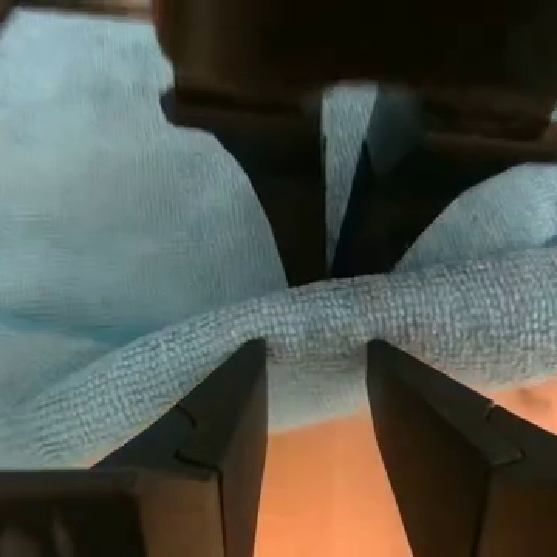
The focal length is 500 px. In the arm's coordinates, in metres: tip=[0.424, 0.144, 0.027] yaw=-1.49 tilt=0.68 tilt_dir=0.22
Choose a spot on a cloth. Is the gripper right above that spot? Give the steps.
Cloth: at (554, 283)
Going straight down, the gripper lands at: (334, 370)
Error right in the image ≈ 0.052 m
Error up in the image ≈ 0.019 m
Image right, in the arm's axes = (cos(yaw), sin(yaw)) = (cos(-1.49), sin(-1.49)) = (0.081, -0.997)
Image up, in the arm's axes = (-sin(yaw), cos(yaw)) = (0.997, 0.081)
Move = error right × image right + error up × image up = 0.052 × (0.081, -0.997) + 0.019 × (0.997, 0.081) = (0.023, -0.050) m
Goal = tip + move = (0.424, 0.144) + (0.023, -0.050) = (0.447, 0.094) m
Distance to move = √(0.023² + (-0.050)²) = 0.055 m
Lined up (within 0.02 m)? 0.055 ≥ 0.02, so no
